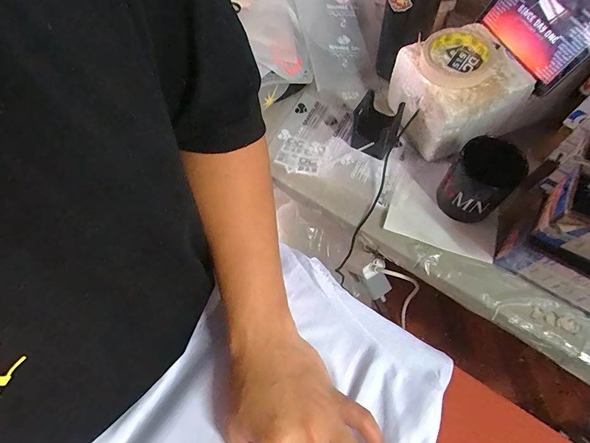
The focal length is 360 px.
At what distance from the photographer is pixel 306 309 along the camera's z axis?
0.349 metres

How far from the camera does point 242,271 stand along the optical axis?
0.301 m

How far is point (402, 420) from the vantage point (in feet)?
0.980

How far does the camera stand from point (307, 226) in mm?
670

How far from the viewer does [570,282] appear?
432 millimetres

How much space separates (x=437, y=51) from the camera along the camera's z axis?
53.0 cm

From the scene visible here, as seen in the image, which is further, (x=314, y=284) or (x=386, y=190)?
(x=386, y=190)

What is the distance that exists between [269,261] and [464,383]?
0.673 ft

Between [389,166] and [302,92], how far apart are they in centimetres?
21.2

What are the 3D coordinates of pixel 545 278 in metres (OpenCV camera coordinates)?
(0.319, 0.073, 0.457)

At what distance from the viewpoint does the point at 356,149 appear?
1.922 ft

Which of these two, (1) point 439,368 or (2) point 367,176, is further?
(2) point 367,176

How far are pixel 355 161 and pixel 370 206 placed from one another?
0.266ft

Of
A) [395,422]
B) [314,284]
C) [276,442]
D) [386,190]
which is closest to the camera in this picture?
[276,442]

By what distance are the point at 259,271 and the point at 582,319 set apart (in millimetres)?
438

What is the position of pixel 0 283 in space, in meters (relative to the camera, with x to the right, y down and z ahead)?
(-0.228, 0.048, 0.278)

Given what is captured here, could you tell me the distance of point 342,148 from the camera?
23.26 inches

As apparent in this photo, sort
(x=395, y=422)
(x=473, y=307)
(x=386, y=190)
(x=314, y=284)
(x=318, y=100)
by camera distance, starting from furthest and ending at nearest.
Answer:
(x=318, y=100) > (x=386, y=190) > (x=473, y=307) > (x=314, y=284) > (x=395, y=422)

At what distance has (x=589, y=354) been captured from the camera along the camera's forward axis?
0.445 m

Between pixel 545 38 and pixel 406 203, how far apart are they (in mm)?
289

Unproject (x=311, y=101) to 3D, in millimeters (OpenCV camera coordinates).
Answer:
(28, -210, 630)

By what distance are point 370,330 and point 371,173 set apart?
0.295m
